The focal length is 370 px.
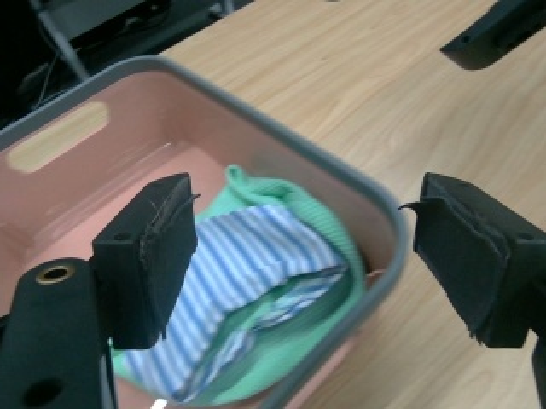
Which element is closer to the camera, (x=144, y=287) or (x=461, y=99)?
(x=144, y=287)

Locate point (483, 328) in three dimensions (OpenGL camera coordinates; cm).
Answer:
(4.5, -2.7, -7.8)

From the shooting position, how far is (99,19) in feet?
5.030

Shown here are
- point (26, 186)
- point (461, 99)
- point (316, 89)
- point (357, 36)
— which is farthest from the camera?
point (357, 36)

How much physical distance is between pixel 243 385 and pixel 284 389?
0.081 m

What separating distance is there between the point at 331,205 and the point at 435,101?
0.190 m

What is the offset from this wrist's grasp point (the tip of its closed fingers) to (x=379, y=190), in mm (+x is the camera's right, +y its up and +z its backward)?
(40, 9, -69)

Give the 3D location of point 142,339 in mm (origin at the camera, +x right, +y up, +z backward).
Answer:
(-27, -28, -78)

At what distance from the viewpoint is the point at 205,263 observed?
23.3 cm

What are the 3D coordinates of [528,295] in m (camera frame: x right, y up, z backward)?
(0.051, -0.018, -0.072)

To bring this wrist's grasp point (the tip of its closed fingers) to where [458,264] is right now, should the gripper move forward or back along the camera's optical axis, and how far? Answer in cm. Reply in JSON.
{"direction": "back", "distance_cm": 2.3}

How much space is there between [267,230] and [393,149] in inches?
5.76

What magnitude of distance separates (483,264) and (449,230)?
0.048 ft

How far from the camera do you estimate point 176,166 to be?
13.26 inches

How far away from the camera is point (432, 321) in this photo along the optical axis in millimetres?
223

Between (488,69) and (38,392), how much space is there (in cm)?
41.3

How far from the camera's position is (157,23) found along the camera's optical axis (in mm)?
1959

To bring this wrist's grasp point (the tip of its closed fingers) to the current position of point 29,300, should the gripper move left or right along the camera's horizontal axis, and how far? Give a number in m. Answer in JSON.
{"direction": "left", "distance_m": 0.054}

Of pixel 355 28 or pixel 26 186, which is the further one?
pixel 355 28

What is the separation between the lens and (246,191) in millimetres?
260

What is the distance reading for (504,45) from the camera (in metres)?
0.158

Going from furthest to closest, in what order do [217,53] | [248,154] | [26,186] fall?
[217,53] > [26,186] > [248,154]

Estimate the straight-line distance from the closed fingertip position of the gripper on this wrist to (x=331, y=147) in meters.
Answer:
0.223

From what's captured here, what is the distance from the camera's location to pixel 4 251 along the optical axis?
0.284 meters

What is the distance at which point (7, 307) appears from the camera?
0.776 feet

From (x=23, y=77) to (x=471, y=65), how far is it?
208.3 centimetres

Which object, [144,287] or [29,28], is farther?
[29,28]
